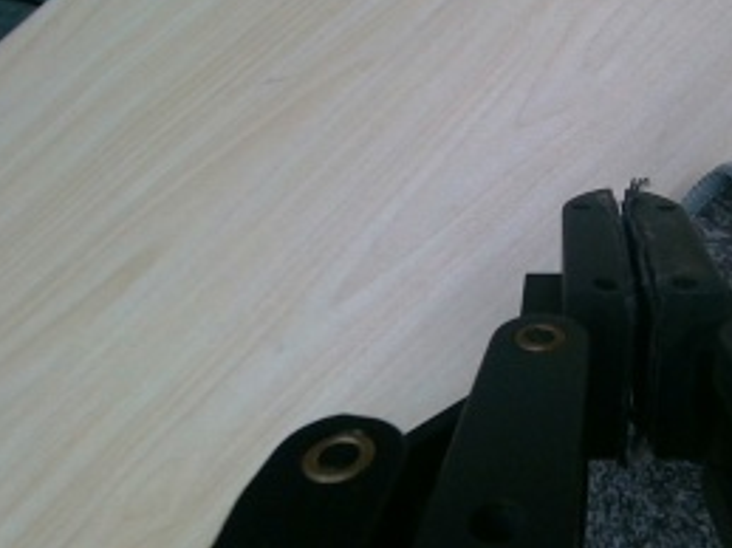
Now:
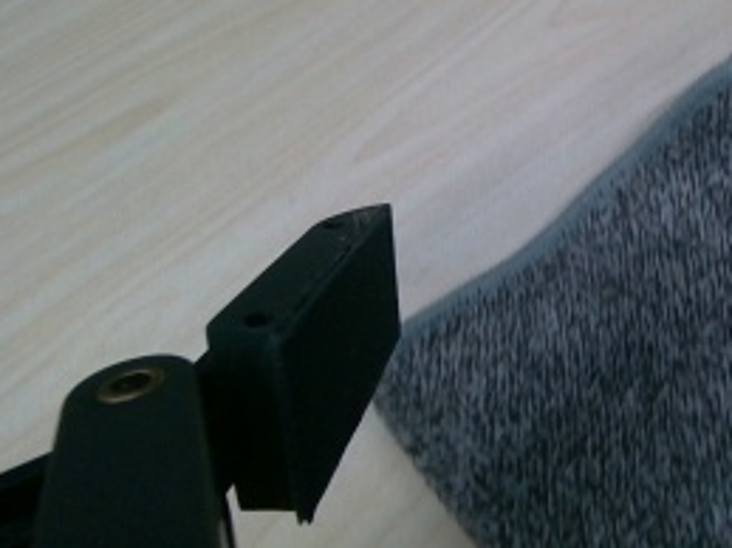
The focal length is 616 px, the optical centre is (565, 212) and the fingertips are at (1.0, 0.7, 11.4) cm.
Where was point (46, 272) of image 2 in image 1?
[71, 438]
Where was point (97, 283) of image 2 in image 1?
[115, 446]
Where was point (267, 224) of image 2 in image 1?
[260, 375]
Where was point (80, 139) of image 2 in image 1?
[84, 299]
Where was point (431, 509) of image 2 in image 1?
out of view
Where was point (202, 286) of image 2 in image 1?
[207, 442]
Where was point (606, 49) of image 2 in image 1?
[578, 147]
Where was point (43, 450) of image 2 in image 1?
out of view
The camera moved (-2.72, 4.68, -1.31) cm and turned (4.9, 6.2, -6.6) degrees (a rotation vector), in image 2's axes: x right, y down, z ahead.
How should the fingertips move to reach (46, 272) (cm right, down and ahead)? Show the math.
Same point in image 1: (71, 438)
Lens distortion: small
Corrected for the turn = (71, 438) rotated by (-4.9, -6.2, 6.6) degrees = (-100, 456)
Disparity in y = 456 - 272 = 184 px
Pixels from centre = 456 - 212 = 244 px
Depth = (focal length · move down - pixels from centre · move ahead) / disparity = (616 · 4.68 - 244 · (-1.31)) / 184 = (2882.88 - (-319.64)) / 184 = 3202.52 / 184 = 17.4 cm
Right of the camera = (x - centre x) · depth / focal length = (46 - 565) · 17.4 / 616 = -14.7 cm
Down from the camera = (y - centre y) · depth / focal length = (272 - 212) · 17.4 / 616 = 1.7 cm
From the fingertips = (right, down, depth) - fingertips = (-14.7, 1.7, 17.4) - (1.0, 0.7, 11.4) = (-15.7, 1.0, 6.0) cm
Between the fingers? no
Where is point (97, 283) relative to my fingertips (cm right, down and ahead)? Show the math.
Same point in image 1: (115, 446)
Lens distortion: small
Corrected for the turn = (115, 446) rotated by (-4.9, -6.2, 6.6) degrees = (-47, 469)
Disparity in y = 469 - 283 = 186 px
Pixels from centre = 469 - 212 = 257 px
Depth = (focal length · move down - pixels from centre · move ahead) / disparity = (616 · 4.68 - 257 · (-1.31)) / 186 = (2882.88 - (-336.67)) / 186 = 3219.55 / 186 = 17.3 cm
Right of the camera ≈ -13.3 cm
Down from the camera ≈ 2.0 cm
From the fingertips = (right, down, depth) - fingertips = (-13.3, 2.0, 17.3) - (1.0, 0.7, 11.4) = (-14.3, 1.3, 5.9) cm
Between the fingers? no
